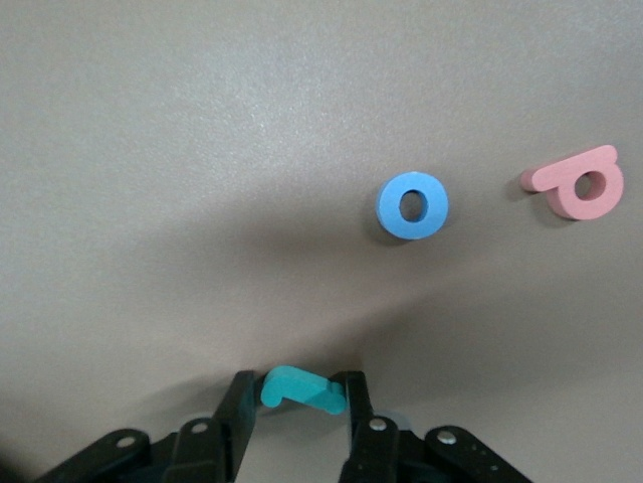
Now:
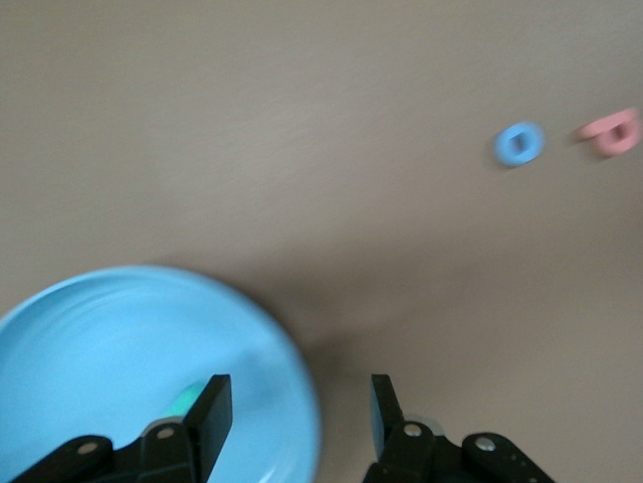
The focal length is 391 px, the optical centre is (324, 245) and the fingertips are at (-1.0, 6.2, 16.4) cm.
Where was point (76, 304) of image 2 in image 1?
out of view
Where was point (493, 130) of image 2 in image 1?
[372, 181]
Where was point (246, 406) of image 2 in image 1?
out of view
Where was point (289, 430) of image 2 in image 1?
out of view
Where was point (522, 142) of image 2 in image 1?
[417, 203]
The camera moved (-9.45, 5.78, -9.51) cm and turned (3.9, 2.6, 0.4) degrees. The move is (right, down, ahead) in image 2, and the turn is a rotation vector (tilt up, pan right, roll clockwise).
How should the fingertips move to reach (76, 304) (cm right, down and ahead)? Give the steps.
In image 1: out of view, so can't triangulate
Depth by eye ≈ 22.2 cm
Right of the camera = (x − centre x) × depth / focal length = (76 − 324) × 22.2 / 391 = -14.1 cm
Down from the camera = (y − centre y) × depth / focal length = (304 − 245) × 22.2 / 391 = 3.3 cm
From the fingertips = (right, down, depth) − fingertips = (-14.1, 3.3, 22.2) − (-1.0, 6.2, 16.4) = (-13.1, -2.9, 5.8) cm
If I closed now, would that point be between the fingertips? no
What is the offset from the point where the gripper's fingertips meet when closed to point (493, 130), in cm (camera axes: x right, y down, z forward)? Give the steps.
In image 1: (372, 181)
Lens distortion: small
With the camera's turn undone = (372, 181) rotated by (-3.9, -2.6, -0.4) degrees = (353, 208)
Shift in x = 353 − 493 = -140 px
Pixels from centre = 353 − 324 = 29 px
Depth = (focal length × move right − pixels from centre × move ahead) / shift = (391 × (-9.45) − 29 × (-9.51)) / (-140) = (-3694.95 − (-275.79)) / (-140) = -3419.16 / (-140) = 24.4 cm
Right of the camera ≈ 10.7 cm
Down from the camera ≈ -7.3 cm
From the fingertips = (right, down, depth) − fingertips = (10.7, -7.3, 24.4) − (-1.0, 6.2, 16.4) = (11.7, -13.5, 8.0) cm
If I closed now, would that point be between the fingertips? no
